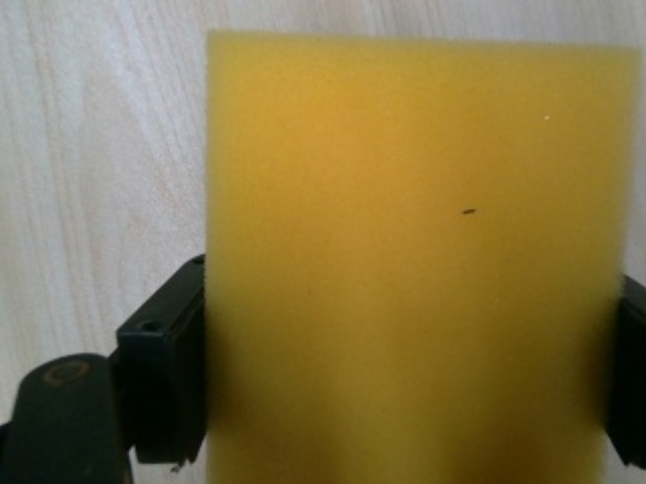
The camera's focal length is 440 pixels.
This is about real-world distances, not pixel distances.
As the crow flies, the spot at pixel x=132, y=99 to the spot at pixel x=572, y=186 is 0.105 m.
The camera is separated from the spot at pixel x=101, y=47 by 0.114 m.
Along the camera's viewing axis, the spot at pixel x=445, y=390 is 0.062 m out.
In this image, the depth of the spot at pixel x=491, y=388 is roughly 0.062 m.
